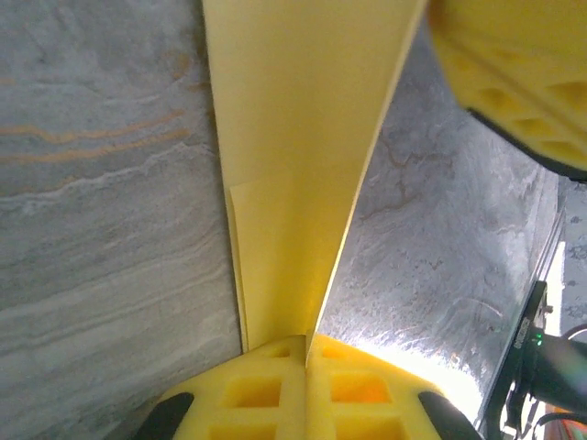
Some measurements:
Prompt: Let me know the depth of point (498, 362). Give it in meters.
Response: 0.293 meters.

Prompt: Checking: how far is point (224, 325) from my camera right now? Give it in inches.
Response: 3.2 inches.

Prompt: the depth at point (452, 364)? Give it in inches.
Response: 8.0 inches.

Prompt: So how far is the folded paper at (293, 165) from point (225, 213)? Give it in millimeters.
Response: 20 millimeters.

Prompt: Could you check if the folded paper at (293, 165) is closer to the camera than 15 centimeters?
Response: Yes.

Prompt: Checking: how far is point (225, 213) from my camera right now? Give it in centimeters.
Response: 7.8 centimeters.

